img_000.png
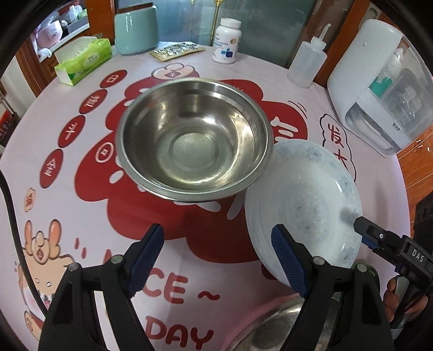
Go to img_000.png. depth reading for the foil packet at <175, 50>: 28.2 centimetres.
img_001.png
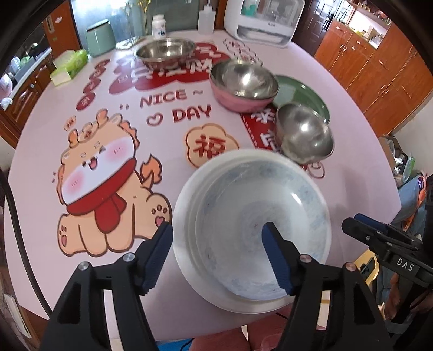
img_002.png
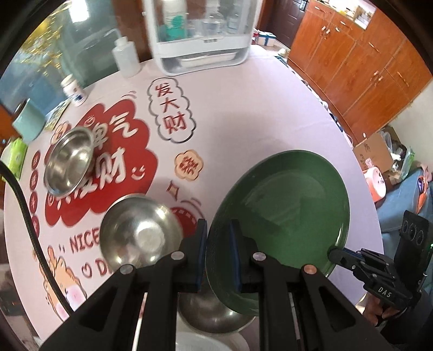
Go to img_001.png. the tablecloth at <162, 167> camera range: 23.2 centimetres.
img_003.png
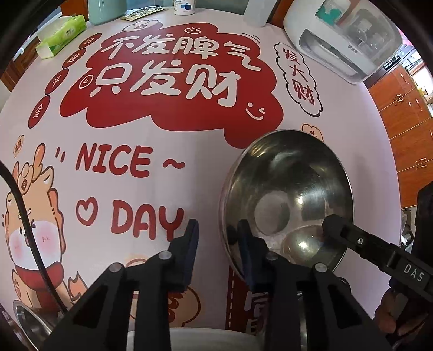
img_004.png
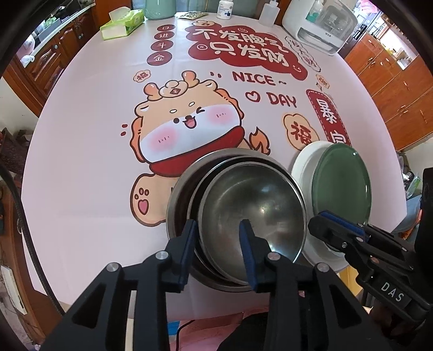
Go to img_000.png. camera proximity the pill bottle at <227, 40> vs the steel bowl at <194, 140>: The steel bowl.
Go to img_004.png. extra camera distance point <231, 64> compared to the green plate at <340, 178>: 6.9 centimetres.
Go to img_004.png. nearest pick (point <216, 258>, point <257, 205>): Point <216, 258>.
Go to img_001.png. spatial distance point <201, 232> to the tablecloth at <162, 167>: 10.8 centimetres.
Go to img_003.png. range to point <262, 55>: 22.8 centimetres.
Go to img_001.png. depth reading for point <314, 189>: 22.7 centimetres.
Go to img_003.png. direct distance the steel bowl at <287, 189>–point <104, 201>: 17.5 centimetres.
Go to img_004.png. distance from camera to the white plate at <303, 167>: 22.4 centimetres.
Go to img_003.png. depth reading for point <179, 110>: 17.2 centimetres.
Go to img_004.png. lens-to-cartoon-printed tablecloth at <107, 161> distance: 20.4 centimetres.
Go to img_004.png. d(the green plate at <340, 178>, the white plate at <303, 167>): 8.1 centimetres.
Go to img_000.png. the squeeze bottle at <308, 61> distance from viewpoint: 23.5 centimetres.
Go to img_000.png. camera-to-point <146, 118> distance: 16.1 centimetres.
